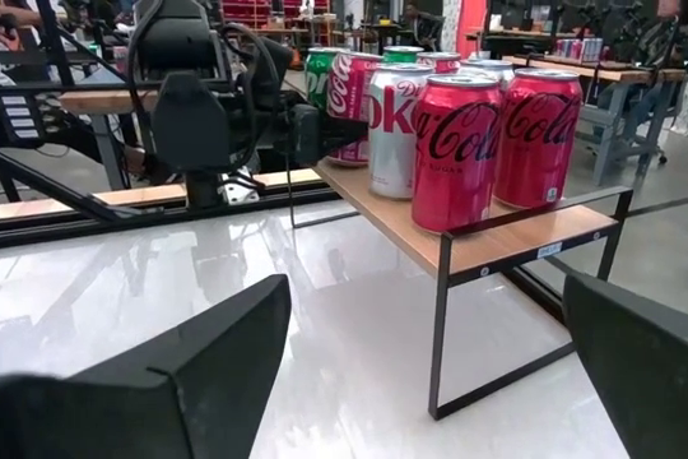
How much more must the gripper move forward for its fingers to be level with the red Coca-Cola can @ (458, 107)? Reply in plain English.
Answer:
Around 20.6 centimeters forward.
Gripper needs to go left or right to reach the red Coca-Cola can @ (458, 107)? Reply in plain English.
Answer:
Going by the photo, right.
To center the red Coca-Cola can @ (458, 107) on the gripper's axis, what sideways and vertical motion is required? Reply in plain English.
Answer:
Go 3.7 centimeters right and 3.5 centimeters up.
